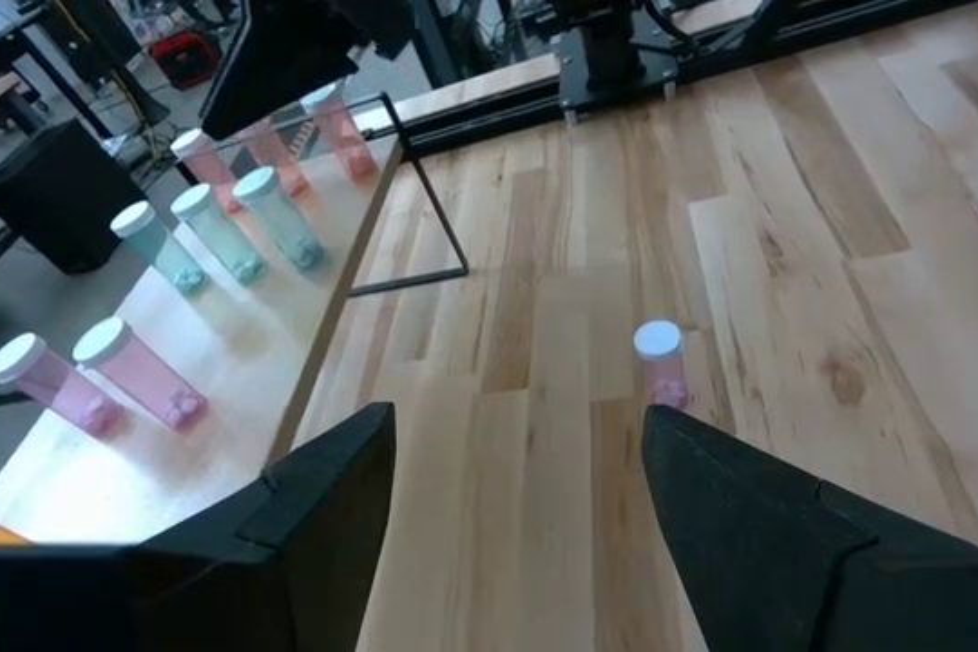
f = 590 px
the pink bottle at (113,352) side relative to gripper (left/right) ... Left
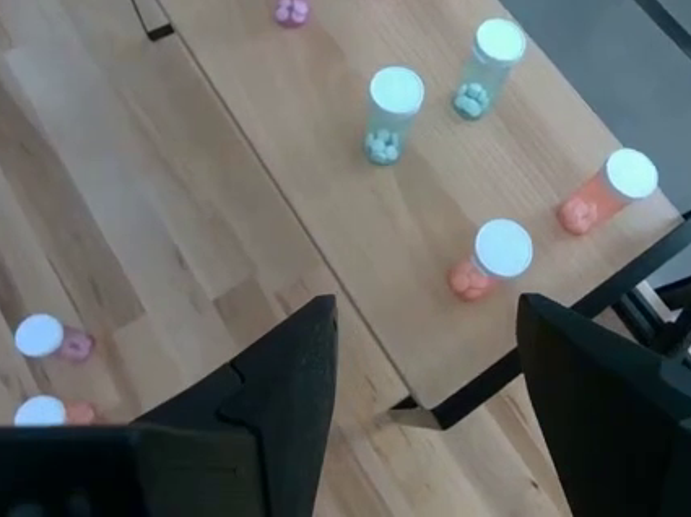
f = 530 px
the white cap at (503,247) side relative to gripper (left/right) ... Right
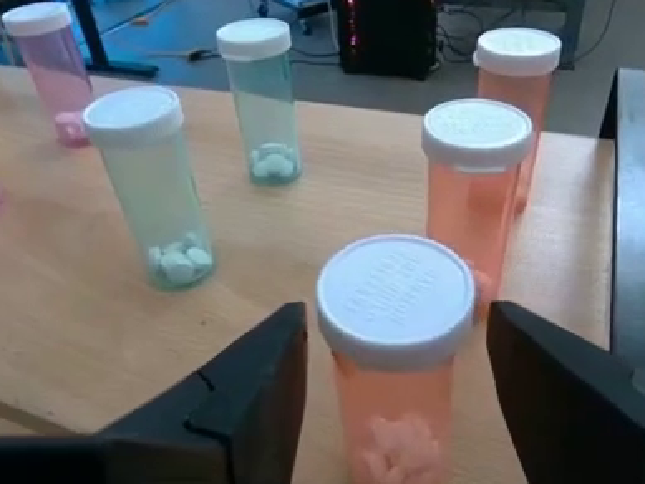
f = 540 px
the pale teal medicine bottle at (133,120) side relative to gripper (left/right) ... Left
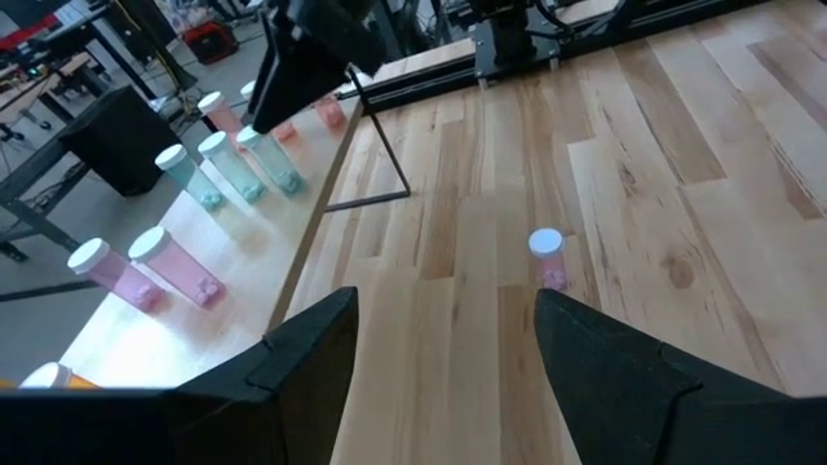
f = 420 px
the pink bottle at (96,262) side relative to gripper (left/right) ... Left
